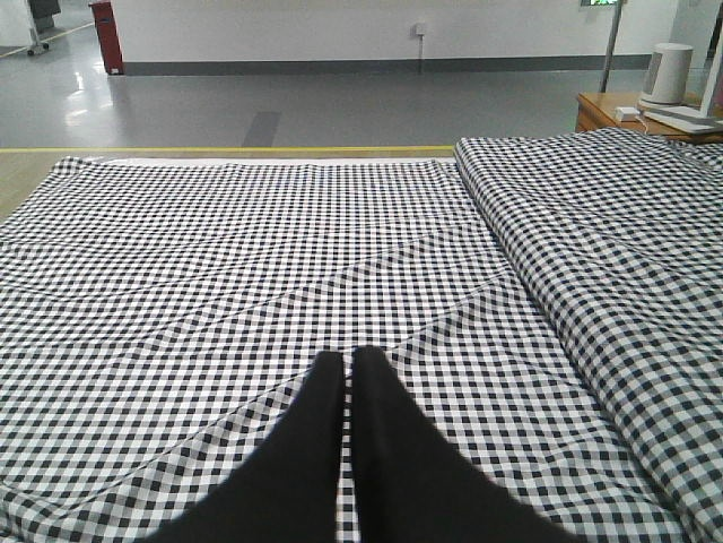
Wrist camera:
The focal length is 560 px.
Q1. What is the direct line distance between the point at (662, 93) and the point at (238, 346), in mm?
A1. 1670

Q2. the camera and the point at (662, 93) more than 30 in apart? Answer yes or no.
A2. yes

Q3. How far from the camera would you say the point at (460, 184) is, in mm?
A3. 1315

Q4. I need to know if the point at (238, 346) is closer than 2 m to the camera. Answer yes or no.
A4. yes

